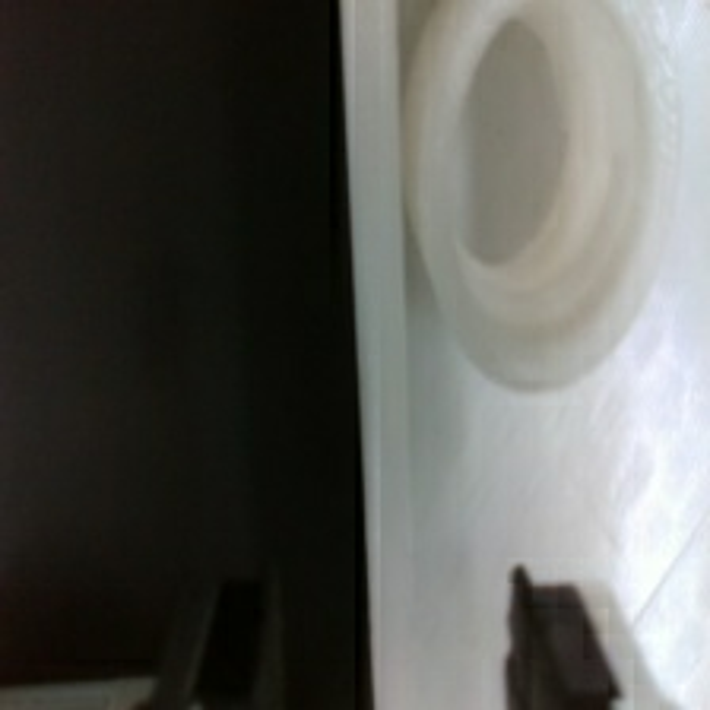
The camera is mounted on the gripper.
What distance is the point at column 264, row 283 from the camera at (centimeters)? 10.6
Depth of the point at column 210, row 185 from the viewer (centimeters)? 10.2
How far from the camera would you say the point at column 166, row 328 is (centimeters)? 10.7
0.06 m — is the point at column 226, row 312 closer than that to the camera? no
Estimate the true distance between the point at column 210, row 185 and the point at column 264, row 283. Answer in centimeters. 1.5
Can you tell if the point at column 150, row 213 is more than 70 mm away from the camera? yes
